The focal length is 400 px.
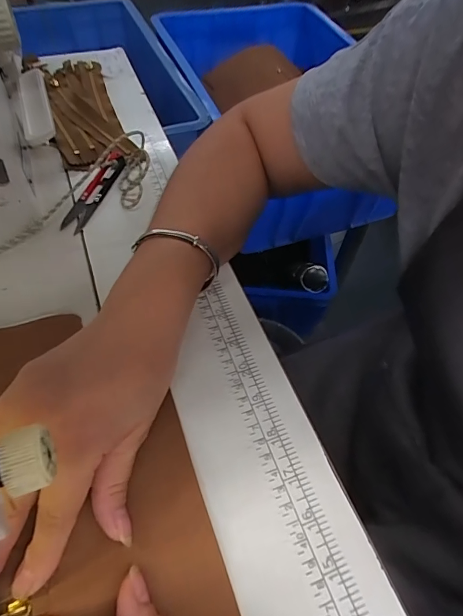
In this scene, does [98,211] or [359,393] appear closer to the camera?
[98,211]

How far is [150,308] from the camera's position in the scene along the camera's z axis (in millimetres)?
234

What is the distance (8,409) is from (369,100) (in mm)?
290

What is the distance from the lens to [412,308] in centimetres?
31.8

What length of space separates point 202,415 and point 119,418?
0.072 m

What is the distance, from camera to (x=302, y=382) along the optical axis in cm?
47.1

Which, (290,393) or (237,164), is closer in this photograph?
(290,393)

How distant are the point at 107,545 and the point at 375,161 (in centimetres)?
29.7

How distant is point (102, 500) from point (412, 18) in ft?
1.101

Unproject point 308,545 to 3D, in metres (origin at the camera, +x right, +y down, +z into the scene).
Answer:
(0.043, 0.134, 0.224)

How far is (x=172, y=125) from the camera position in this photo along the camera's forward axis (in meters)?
0.562

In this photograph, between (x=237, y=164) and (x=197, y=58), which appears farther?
(x=197, y=58)

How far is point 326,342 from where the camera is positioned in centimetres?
53.2

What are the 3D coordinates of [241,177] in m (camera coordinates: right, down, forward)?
(0.008, -0.104, 0.315)

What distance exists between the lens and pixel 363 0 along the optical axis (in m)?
2.238

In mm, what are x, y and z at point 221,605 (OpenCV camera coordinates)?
(-5, 153, 204)

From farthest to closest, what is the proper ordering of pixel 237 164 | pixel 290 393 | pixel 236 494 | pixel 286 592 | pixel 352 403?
pixel 352 403
pixel 237 164
pixel 290 393
pixel 236 494
pixel 286 592

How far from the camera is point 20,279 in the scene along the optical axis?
0.319 meters

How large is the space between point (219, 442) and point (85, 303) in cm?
15.1

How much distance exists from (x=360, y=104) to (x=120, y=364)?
9.15 inches

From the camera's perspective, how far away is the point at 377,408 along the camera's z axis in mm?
392

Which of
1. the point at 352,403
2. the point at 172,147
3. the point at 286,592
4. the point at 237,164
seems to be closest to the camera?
the point at 286,592

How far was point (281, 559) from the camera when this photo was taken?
0.219 meters
